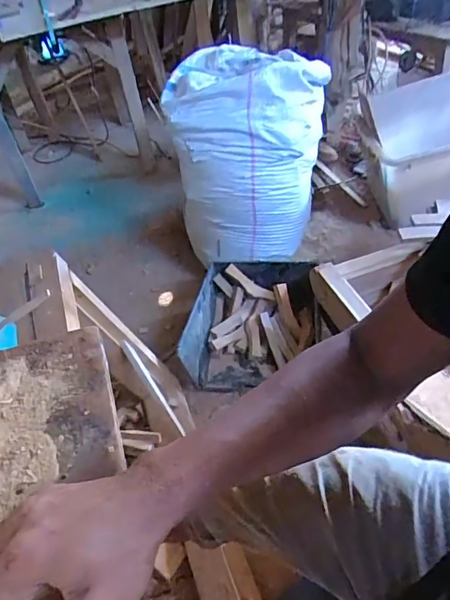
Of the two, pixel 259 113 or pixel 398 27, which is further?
pixel 398 27

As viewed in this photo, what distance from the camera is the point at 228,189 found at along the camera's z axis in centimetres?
140.2

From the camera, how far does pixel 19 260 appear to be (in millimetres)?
1395

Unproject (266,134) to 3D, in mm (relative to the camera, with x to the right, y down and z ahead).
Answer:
(116, -461, 1288)

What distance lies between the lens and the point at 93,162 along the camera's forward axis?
219.6 cm

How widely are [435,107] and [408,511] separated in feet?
5.404

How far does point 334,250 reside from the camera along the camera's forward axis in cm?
174.2

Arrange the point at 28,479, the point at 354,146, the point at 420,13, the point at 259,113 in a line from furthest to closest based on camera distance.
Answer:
the point at 354,146 > the point at 420,13 > the point at 259,113 > the point at 28,479

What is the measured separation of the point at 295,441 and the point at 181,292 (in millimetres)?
1432

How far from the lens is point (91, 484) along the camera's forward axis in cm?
34.0

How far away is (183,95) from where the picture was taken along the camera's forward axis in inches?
51.26

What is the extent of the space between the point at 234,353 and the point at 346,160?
1.091 metres

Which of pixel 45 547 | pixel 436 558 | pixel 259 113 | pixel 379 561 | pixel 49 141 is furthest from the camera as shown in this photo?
pixel 49 141

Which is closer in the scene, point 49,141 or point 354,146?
point 354,146

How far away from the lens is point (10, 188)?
2.041 m

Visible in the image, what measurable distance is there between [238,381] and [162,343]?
0.314 metres

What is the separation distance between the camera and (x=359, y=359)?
0.419m

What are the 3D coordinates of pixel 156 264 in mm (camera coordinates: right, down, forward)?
(-257, -134, 1751)

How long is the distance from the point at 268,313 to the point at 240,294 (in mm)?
109

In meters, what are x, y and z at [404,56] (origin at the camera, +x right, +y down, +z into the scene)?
(0.879, -1.195, 2.274)

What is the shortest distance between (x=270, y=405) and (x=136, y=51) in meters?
2.155

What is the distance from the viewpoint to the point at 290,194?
146.1 centimetres

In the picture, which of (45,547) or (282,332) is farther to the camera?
(282,332)
